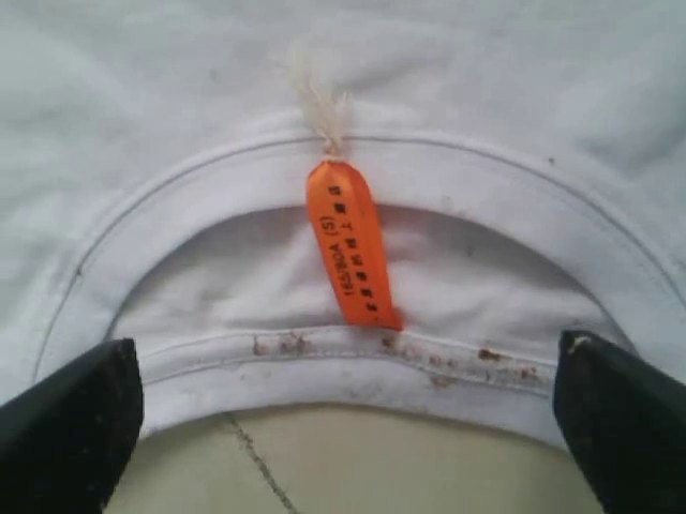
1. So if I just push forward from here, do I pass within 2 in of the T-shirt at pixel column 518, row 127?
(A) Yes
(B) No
(B)
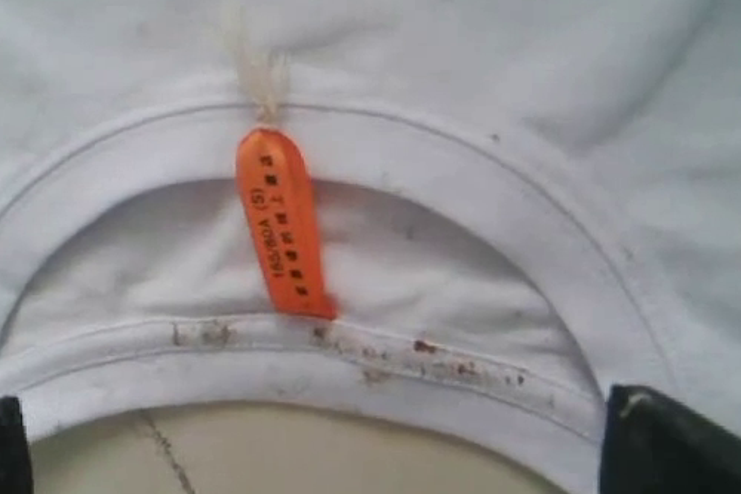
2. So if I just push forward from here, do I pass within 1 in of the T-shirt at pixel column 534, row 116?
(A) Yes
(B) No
(B)
